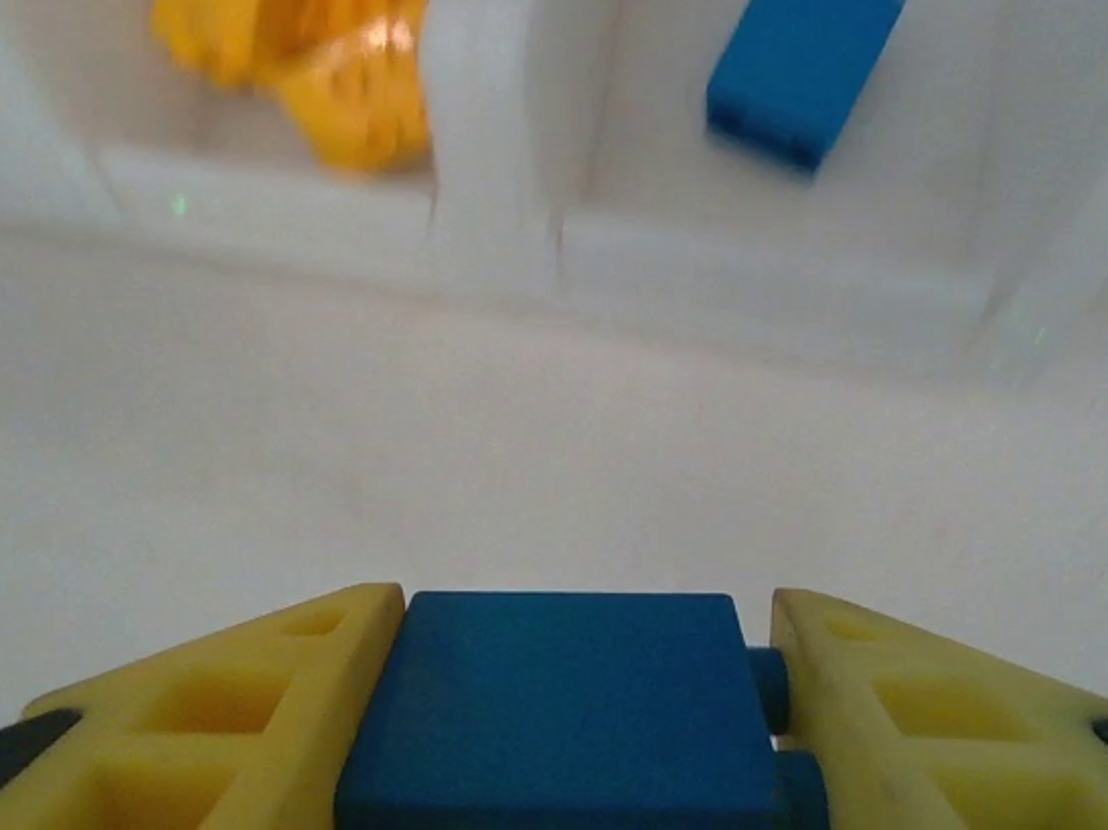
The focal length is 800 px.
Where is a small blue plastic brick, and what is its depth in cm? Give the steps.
Location: (813, 31)
Edge pixels: (741, 22), (863, 83)
Size in pixels = sqrt((863 - 741)^2 + (83 - 22)^2) = 136 px
Real size: about 3.0 cm
Distance from the camera = focal length * real size / size in pixels = 800 * 3.0 / 136 = 17.6 cm
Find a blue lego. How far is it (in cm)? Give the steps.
Location: (525, 709)
Edge pixels: (367, 711), (762, 711)
Size in pixels = 762 - 367 = 395 px
Real size: about 3.8 cm
Distance from the camera = focal length * real size / size in pixels = 800 * 3.8 / 395 = 7.7 cm
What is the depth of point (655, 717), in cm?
7.5
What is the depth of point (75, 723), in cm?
6.2
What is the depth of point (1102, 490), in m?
0.192
